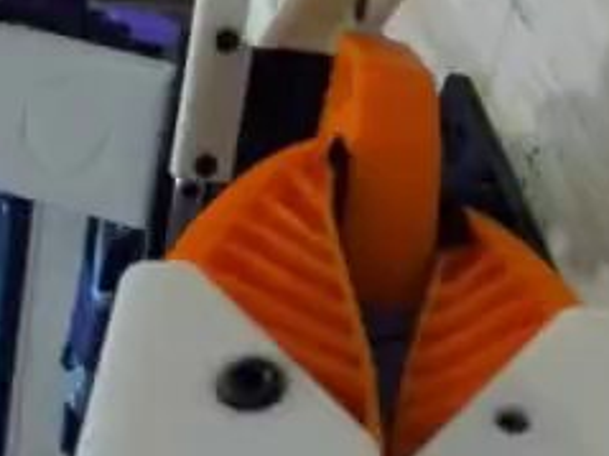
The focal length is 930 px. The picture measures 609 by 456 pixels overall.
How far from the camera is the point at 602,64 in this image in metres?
0.409

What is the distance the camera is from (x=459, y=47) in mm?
559

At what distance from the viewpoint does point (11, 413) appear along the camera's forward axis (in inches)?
153.59

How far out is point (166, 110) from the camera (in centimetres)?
30.7

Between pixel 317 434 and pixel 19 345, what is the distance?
3.980 metres

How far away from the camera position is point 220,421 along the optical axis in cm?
13.4

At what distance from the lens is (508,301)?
0.165 meters

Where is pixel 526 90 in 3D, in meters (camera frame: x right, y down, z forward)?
(0.116, -0.072, 0.477)

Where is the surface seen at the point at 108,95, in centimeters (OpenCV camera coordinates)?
(-6.5, -4.4, 31.2)

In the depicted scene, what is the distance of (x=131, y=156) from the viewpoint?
1.026ft

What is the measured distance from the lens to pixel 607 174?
1.313ft

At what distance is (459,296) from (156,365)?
5.5 cm

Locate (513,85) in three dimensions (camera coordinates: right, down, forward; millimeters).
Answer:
(112, -77, 490)

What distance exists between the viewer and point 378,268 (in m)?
0.179
